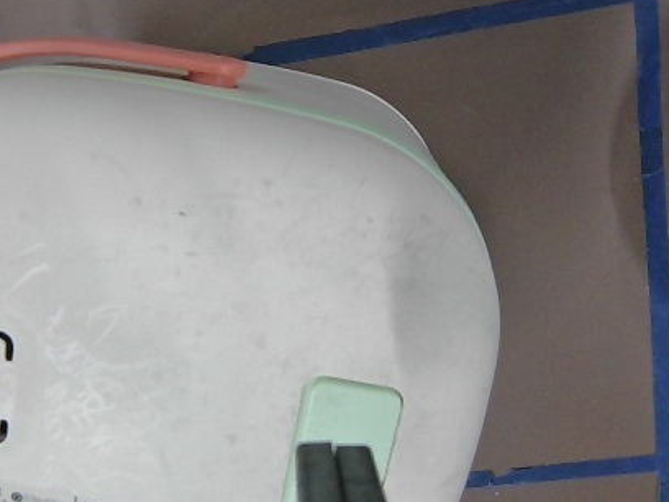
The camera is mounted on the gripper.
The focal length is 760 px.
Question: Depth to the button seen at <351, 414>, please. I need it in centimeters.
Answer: 19.8 centimeters

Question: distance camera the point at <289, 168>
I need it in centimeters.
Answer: 18.5 centimeters

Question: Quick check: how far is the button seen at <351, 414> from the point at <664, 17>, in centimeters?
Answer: 24.4 centimeters

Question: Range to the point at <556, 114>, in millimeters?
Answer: 352 millimeters

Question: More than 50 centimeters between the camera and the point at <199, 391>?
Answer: no

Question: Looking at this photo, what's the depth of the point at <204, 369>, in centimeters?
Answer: 19.4 centimeters

